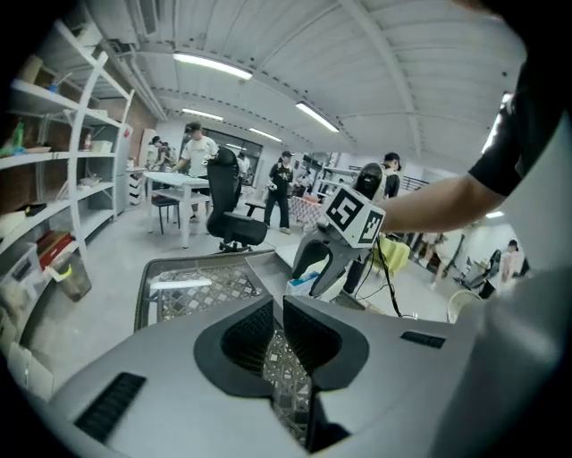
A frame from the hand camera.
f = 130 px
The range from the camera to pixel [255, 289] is 400 millimeters.
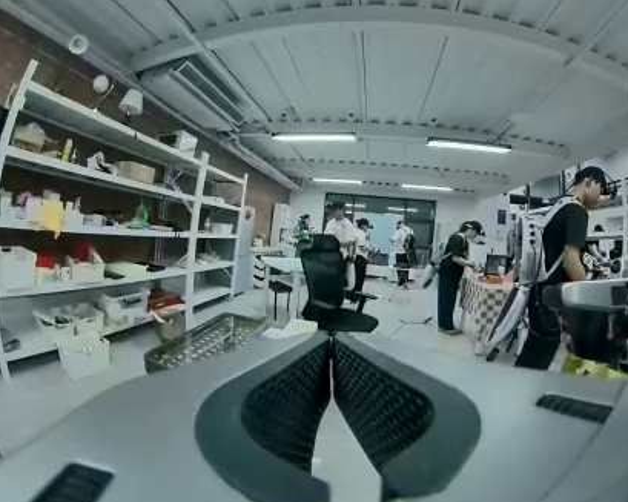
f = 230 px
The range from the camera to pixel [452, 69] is 1599 millimeters.
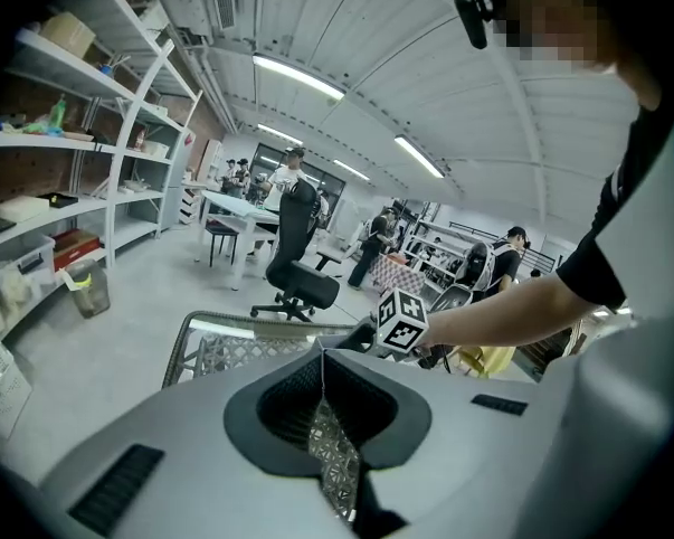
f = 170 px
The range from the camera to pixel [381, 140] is 2832 millimeters.
